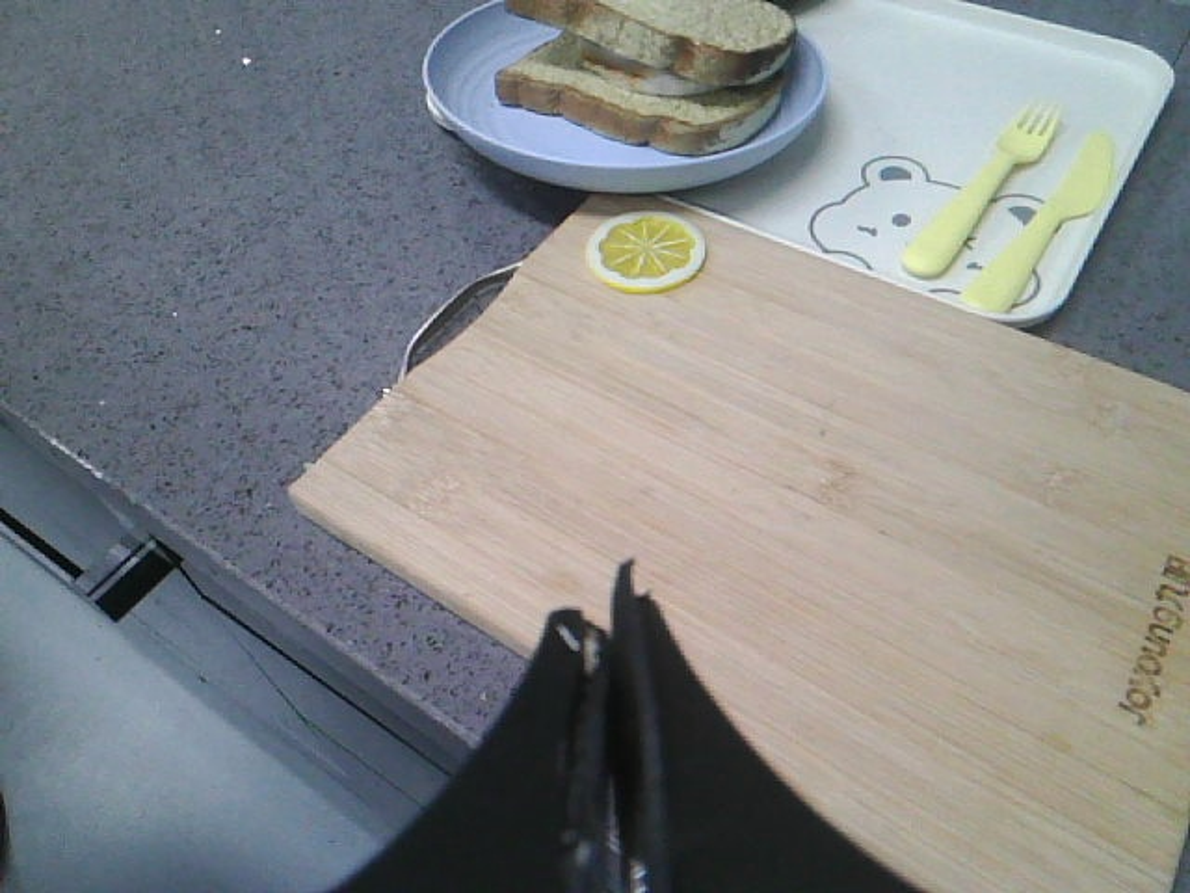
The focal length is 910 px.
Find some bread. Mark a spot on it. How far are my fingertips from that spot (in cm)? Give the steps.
Where the fingertips would meet: at (613, 676), depth ≈ 11.7 cm
Bread: at (547, 82), depth ≈ 51.2 cm
Forward = object depth - fingertip depth = 51.2 - 11.7 = 39.5 cm
Right of the fingertips ≈ -2.6 cm
Down from the fingertips ≈ -22.2 cm
Total distance = √(forward² + right² + down²) = √(39.5² + (-2.6)² + (-22.2)²) = 45.4 cm
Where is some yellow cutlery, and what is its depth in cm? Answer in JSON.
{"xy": [997, 287], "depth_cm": 43.8}
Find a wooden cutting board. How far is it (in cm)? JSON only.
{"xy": [899, 512], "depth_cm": 35.2}
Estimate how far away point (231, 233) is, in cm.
50.4
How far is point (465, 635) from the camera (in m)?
0.347
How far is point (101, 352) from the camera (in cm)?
45.2
